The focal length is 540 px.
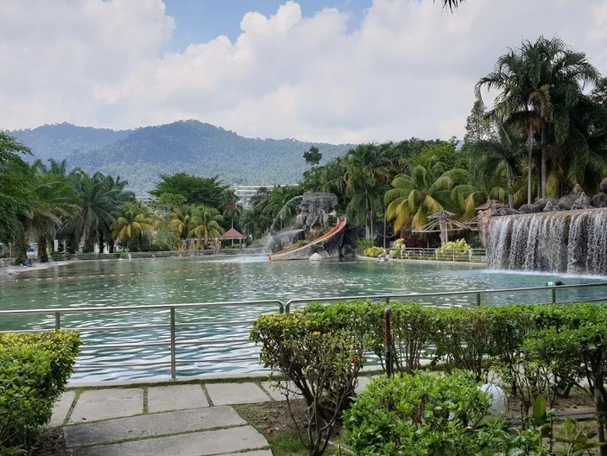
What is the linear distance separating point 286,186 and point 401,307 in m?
70.4

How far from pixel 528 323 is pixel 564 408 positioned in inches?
30.6

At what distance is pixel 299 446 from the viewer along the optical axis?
4.02m

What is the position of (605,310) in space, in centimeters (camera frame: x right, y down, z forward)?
(269, 73, 492)

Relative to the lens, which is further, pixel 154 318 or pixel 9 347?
pixel 154 318

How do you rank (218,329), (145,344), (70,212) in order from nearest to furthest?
(145,344), (218,329), (70,212)

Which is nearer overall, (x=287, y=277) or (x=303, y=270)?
(x=287, y=277)

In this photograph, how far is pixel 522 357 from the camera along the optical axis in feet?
14.7

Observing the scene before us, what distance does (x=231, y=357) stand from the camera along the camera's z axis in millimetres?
6665

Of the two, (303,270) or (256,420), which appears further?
(303,270)

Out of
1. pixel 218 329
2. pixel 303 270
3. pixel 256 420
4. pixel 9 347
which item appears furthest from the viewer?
pixel 303 270

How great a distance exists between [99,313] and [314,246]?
3511cm

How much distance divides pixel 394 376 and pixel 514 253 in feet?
89.2

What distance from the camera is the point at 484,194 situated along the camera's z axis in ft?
135

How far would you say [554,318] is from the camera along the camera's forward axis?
509 cm

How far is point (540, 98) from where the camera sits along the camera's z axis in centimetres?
3253

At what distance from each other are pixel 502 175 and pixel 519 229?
11.3m

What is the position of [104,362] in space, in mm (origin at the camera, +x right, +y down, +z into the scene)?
(-3366, 2276, 9123)

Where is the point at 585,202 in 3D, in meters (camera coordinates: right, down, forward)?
(14.13, -1.27, 27.60)

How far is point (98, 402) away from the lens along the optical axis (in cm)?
525

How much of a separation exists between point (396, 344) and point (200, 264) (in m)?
36.7

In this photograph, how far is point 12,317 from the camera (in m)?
14.3

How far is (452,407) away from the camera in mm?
2370
